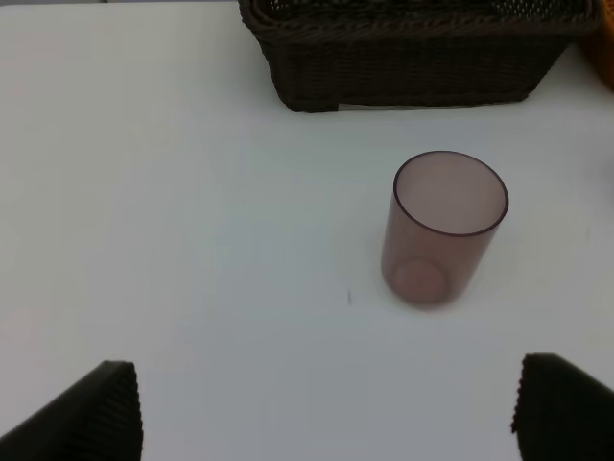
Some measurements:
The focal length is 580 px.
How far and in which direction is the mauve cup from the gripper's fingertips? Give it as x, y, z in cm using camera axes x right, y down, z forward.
9.0, -5.2, 26.5
